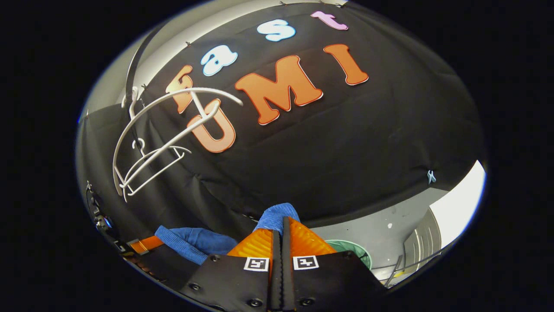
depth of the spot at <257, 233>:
10.4 cm
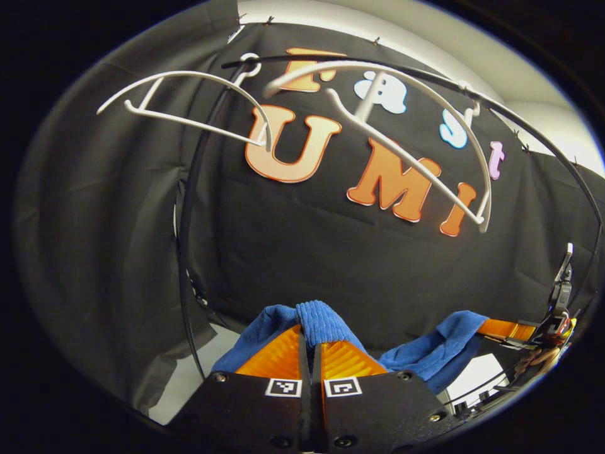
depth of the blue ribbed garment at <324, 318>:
13.2 cm
